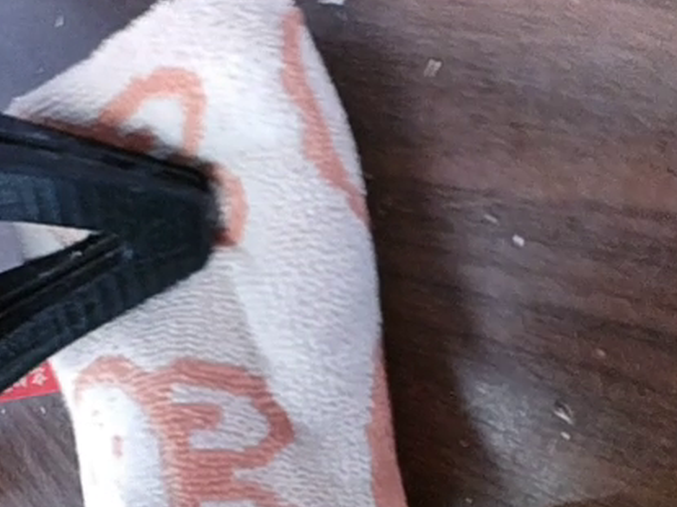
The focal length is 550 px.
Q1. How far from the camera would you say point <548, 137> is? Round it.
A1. Roughly 8 cm

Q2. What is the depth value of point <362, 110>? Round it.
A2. Roughly 10 cm

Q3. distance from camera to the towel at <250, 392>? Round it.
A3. Roughly 9 cm

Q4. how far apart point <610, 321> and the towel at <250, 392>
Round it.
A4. Roughly 6 cm

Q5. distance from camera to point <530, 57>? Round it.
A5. Roughly 8 cm

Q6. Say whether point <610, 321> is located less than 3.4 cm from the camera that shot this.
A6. Nope

